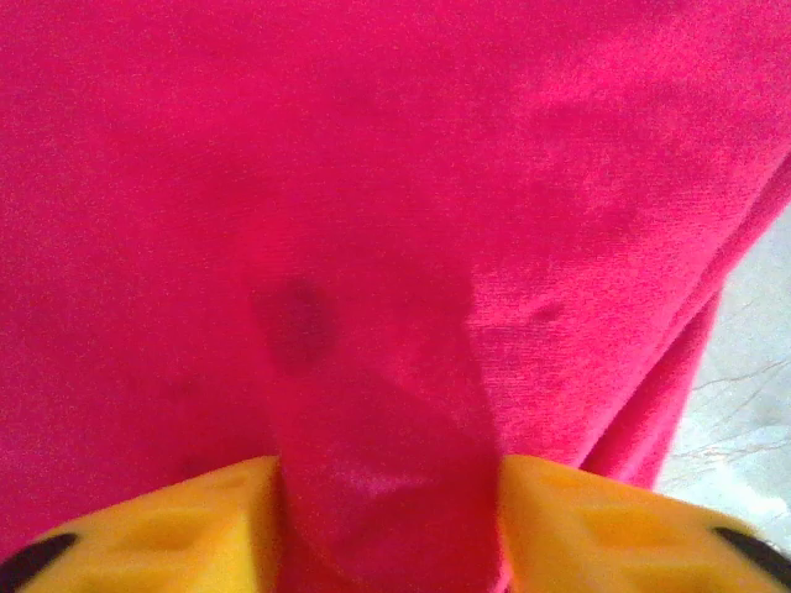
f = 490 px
For the tool tip to get to the t-shirt near x=371, y=185, move it 0.4 cm left, 5.0 cm up and 2.9 cm forward.
